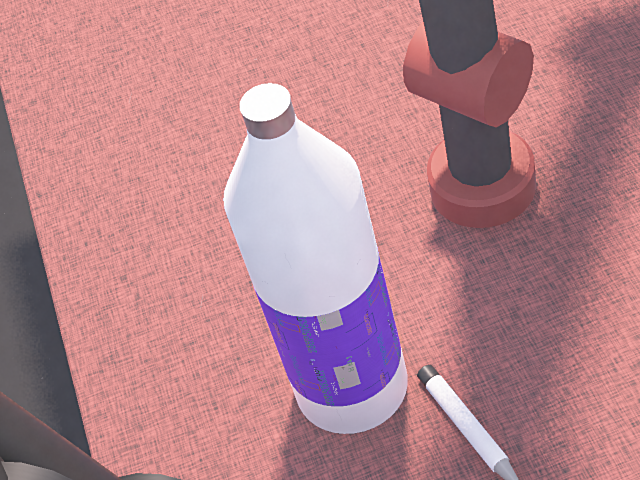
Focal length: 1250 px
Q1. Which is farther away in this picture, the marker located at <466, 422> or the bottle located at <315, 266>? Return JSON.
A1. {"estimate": "marker"}

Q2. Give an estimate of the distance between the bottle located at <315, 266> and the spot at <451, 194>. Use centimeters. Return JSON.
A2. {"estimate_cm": 26.9}

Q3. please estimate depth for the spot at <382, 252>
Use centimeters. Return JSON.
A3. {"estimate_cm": 104.1}

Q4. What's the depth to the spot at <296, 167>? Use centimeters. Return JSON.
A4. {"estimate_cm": 74.3}

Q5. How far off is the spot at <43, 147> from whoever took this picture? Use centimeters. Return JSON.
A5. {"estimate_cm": 119.4}

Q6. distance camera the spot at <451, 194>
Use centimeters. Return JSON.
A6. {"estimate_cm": 102.0}

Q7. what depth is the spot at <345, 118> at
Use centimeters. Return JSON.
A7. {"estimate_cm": 114.5}

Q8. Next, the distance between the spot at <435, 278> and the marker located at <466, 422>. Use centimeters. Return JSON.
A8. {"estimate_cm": 14.5}

